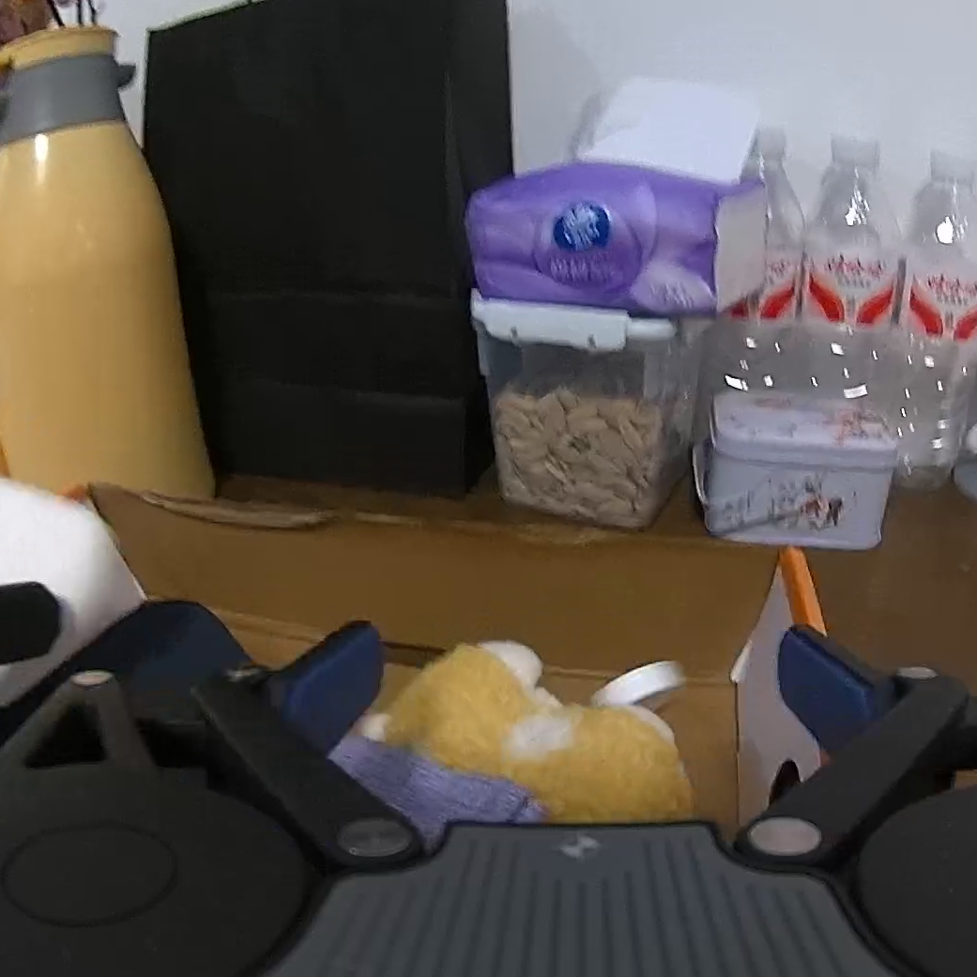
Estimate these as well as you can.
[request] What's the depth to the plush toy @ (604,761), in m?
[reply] Depth: 0.173 meters.
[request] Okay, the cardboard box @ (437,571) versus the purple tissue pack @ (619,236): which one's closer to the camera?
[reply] The cardboard box, it seems.
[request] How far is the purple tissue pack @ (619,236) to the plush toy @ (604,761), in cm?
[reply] I get 23.8 centimeters.
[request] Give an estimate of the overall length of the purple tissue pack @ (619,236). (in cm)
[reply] Roughly 15.9 centimeters at its longest.
